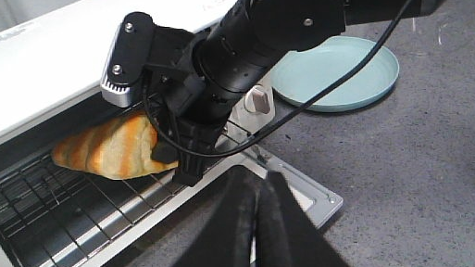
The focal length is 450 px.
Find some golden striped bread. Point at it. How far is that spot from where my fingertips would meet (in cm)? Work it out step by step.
Where the fingertips would meet: pixel (254, 205), depth ≈ 11.6 cm
Golden striped bread: pixel (112, 149), depth ≈ 44.8 cm
Ahead = object depth - fingertip depth = 44.8 - 11.6 = 33.2 cm
Right of the fingertips ≈ -14.0 cm
Down from the fingertips ≈ 4.0 cm
Total distance = √(ahead² + right² + down²) = √(33.2² + (-14.0)² + 4.0²) = 36.3 cm
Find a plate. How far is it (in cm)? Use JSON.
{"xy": [306, 72], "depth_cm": 72.2}
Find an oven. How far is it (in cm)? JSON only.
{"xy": [43, 227], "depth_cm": 47.7}
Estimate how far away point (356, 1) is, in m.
0.281
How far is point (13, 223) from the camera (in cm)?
48.1
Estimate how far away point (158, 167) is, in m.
0.450
